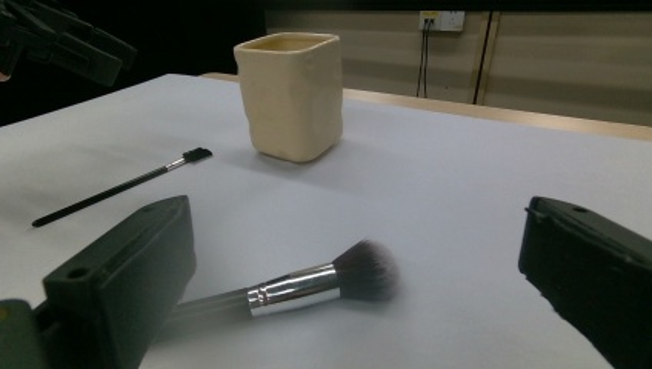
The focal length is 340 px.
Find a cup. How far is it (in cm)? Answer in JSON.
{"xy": [291, 60], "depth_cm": 27.4}
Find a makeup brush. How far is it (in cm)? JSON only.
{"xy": [359, 277], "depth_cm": 19.1}
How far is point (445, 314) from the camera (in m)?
0.185
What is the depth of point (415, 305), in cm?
19.1
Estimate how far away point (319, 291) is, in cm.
19.0
